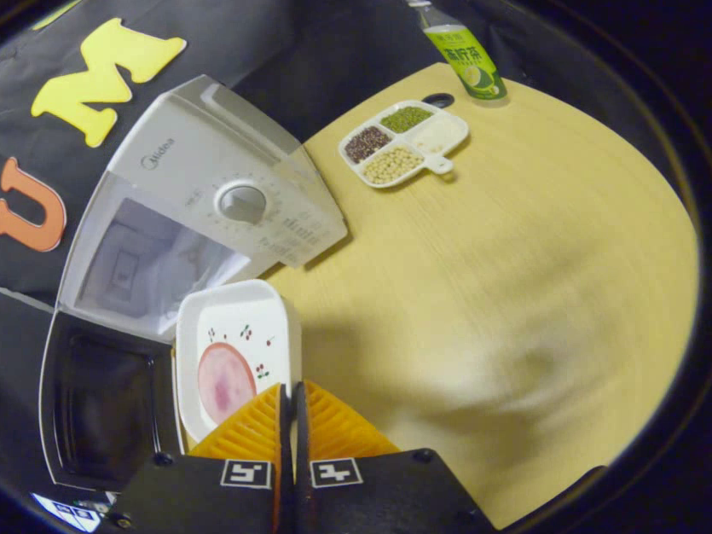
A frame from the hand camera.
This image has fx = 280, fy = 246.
* **camera-to-pixel (336, 334) distance:** 262 millimetres
* **more remote of pixel (421, 399) and pixel (360, 462):** pixel (421, 399)
* **proximity winner pixel (165, 173) vs pixel (144, 346):** pixel (165, 173)
* **spatial distance pixel (336, 334) to pixel (442, 349):** 108 millimetres
